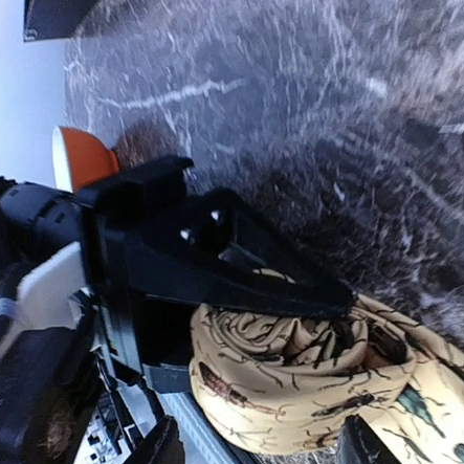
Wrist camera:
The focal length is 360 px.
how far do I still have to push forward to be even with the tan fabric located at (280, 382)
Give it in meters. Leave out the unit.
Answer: 0.013
